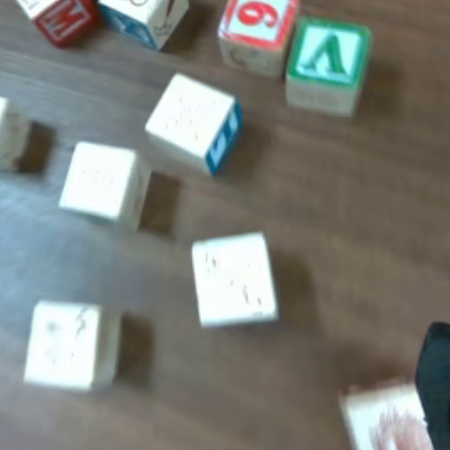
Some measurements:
To be centred horizontally in the shot, must the green-faced cube at pixel (332, 44) move to the right or to the left? Format: JSON
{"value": "left"}
Is the green-faced cube at pixel (332, 44) over 2 inches wide? Format: JSON
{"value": false}
